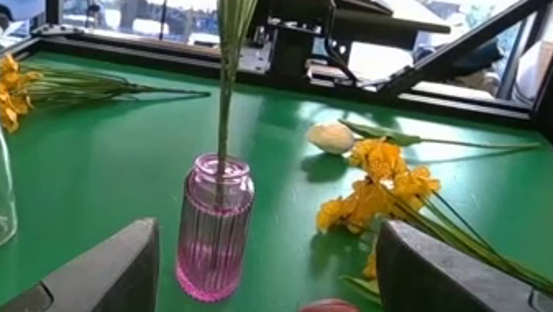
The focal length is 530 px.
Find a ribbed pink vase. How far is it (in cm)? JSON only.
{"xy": [212, 232], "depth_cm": 30.3}
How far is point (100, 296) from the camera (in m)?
0.071
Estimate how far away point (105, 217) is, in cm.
41.0
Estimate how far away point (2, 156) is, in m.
0.348
